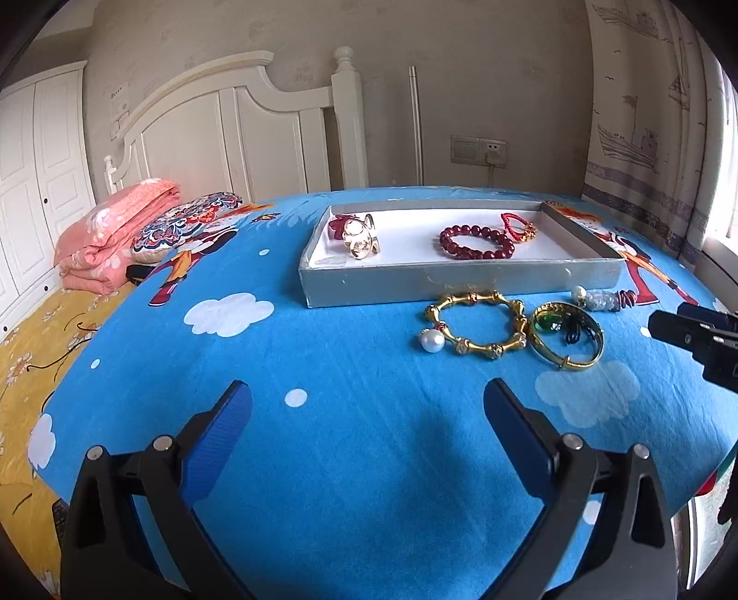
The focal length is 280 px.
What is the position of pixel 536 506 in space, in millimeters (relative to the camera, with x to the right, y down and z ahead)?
(71, 86, 82)

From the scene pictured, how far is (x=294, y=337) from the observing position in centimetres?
18.7

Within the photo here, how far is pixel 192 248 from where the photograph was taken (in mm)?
352

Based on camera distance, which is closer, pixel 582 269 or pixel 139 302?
pixel 582 269

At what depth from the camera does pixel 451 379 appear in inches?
5.83

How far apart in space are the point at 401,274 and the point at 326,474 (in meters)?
0.134

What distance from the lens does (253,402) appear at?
0.143m

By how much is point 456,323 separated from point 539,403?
0.078 meters

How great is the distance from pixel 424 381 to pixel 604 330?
151 millimetres

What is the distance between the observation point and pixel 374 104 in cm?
71.8

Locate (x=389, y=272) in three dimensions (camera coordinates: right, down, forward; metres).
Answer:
(0.014, -0.021, 0.193)

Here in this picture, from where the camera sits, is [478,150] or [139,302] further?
[478,150]

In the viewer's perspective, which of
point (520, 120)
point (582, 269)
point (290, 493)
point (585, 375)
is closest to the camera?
point (290, 493)

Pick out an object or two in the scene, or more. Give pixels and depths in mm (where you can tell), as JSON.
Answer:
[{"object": "gold bangle", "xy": [567, 334]}, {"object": "gold ornament", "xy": [360, 240], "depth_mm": 266}, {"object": "dark red bead bracelet", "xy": [475, 243]}, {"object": "red cord bracelet", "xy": [518, 226]}, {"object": "shallow grey tray", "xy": [415, 281], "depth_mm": 197}, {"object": "pearl", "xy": [432, 343], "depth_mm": 162}]

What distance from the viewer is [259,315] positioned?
212mm

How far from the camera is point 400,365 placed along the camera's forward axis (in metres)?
0.160

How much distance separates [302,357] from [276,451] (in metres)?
0.065

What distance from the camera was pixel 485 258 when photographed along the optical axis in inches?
9.46
